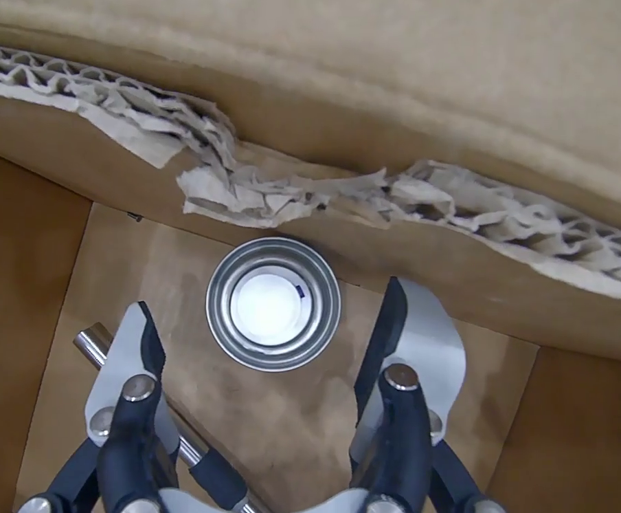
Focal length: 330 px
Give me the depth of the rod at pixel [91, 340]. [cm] 17.8
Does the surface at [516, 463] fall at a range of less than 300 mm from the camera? yep
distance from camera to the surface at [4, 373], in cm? 15.8
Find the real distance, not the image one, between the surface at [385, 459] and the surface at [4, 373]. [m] 0.204
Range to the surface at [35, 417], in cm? 18.6
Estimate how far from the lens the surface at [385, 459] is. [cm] 6.6
